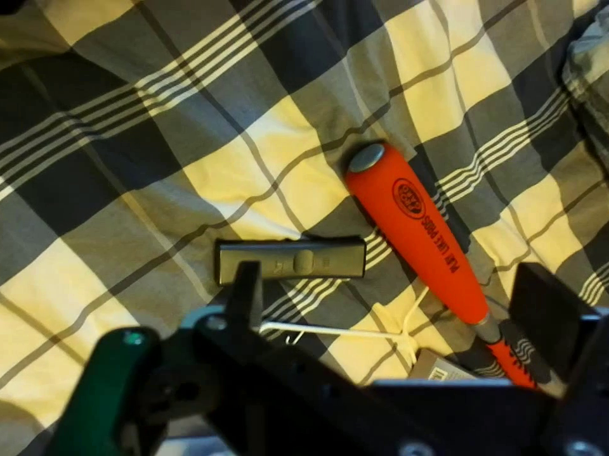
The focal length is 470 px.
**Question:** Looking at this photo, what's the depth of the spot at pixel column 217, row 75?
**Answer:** about 48.7 centimetres

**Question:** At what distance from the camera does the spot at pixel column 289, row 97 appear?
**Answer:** about 51.9 centimetres

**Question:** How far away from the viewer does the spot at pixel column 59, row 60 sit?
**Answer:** about 44.1 centimetres

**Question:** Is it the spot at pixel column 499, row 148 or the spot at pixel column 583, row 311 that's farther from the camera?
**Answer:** the spot at pixel column 499, row 148

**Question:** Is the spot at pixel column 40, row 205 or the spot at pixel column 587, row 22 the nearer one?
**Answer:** the spot at pixel column 40, row 205

